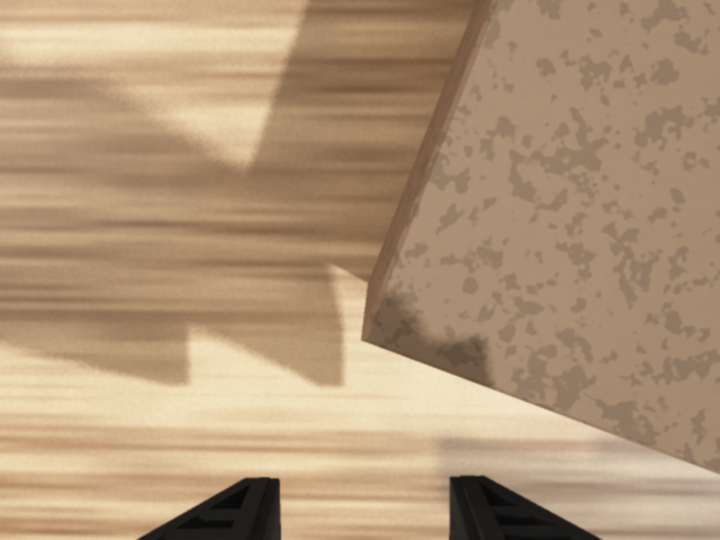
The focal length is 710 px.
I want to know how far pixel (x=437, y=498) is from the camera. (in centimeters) 17.0 cm
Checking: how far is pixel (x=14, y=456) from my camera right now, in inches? 6.8 in
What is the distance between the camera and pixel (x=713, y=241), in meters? 0.106 m
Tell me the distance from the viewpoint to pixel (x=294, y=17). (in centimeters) 15.4 cm
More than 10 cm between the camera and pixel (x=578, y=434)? yes
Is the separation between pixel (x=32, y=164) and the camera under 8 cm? no
